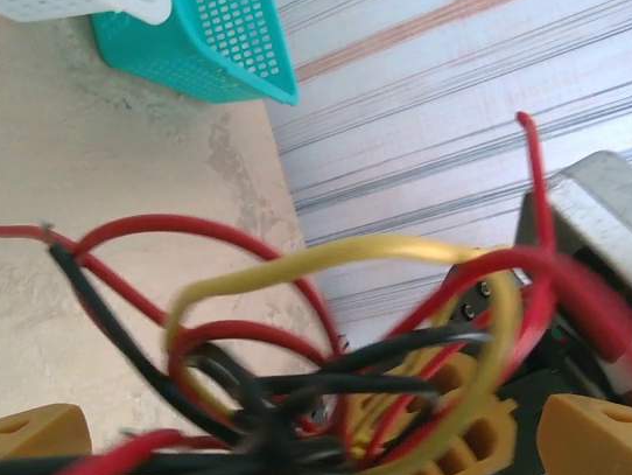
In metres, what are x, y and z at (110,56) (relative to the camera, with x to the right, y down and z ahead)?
(-0.182, -0.159, 0.398)

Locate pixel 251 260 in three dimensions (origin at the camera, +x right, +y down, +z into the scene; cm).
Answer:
(-8.2, 3.0, 57.3)

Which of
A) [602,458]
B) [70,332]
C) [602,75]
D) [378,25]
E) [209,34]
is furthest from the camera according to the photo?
[378,25]

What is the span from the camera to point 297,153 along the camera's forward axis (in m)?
0.83

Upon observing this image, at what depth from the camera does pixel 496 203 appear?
0.75 meters

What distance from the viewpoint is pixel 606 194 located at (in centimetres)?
10.9

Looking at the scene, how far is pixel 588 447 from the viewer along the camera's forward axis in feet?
0.26

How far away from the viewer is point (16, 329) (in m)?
0.27

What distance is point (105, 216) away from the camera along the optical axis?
1.176ft

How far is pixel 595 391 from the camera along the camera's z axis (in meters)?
0.15

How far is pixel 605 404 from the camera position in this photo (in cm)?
8.4

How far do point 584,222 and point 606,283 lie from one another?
0.01 m

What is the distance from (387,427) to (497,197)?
68.1cm

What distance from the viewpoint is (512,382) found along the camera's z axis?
14.5cm

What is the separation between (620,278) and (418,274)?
0.71 metres

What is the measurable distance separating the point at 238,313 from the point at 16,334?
26.3cm

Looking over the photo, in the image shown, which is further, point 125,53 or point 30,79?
point 125,53

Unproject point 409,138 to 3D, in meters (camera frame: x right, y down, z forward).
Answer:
(0.158, -0.166, 0.775)

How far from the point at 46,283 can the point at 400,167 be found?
23.92 inches

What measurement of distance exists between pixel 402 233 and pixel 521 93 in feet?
0.94

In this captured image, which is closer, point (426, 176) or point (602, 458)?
point (602, 458)

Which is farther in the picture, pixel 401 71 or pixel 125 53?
pixel 401 71

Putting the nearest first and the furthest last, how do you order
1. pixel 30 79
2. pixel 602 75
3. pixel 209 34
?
pixel 30 79
pixel 209 34
pixel 602 75
